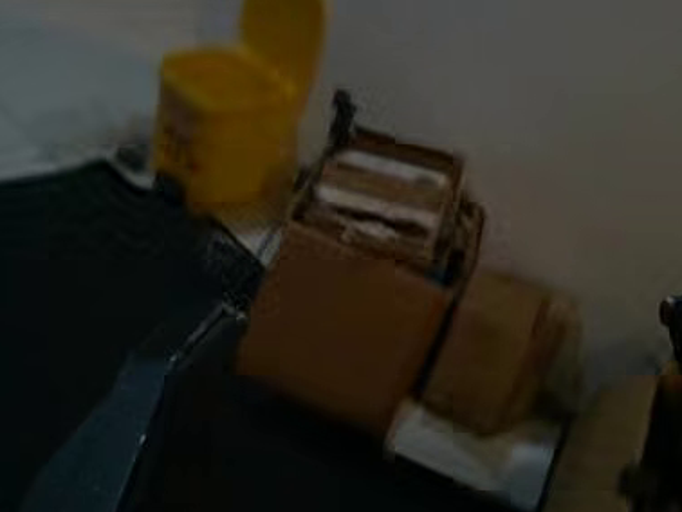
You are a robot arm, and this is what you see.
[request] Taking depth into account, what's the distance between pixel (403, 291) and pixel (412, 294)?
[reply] 1.4 cm
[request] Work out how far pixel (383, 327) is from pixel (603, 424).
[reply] 32.0 cm
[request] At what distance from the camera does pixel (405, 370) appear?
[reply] 104.1 cm
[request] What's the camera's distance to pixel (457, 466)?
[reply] 102.9 cm
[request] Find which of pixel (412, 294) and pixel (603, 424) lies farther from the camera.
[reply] pixel (412, 294)
